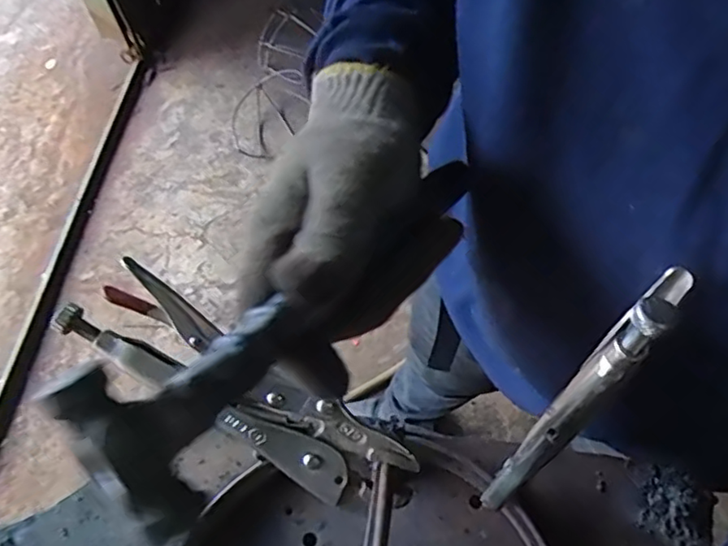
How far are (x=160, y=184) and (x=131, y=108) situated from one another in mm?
280

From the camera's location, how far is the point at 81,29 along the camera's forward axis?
1.833 metres

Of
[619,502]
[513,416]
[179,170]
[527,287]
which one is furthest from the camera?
[179,170]

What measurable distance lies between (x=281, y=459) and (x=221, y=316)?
109.4 cm

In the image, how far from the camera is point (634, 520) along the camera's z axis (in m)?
0.344

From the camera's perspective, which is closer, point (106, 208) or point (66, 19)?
point (106, 208)

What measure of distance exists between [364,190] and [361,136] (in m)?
0.025

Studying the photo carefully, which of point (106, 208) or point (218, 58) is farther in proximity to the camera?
point (218, 58)

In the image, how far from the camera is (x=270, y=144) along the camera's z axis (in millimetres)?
1615

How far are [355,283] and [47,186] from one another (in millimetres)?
1553

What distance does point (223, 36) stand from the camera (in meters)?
1.792

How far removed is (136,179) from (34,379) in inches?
20.90

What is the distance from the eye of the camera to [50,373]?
4.286 feet

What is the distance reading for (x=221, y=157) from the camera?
157.2 centimetres

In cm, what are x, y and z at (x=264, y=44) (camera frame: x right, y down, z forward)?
(-26.8, -61.5, 163.7)

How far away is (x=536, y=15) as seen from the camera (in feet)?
0.696

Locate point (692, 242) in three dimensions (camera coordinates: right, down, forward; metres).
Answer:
(0.125, -0.012, 0.229)

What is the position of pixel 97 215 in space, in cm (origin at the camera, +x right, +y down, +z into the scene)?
(-64.3, -13.8, 147.7)

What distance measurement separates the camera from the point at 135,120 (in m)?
1.610

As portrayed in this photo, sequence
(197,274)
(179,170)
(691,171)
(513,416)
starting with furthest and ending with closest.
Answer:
(179,170)
(197,274)
(513,416)
(691,171)

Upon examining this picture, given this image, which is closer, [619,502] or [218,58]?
[619,502]

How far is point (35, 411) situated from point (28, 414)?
13mm

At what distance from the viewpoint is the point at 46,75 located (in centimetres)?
176.3
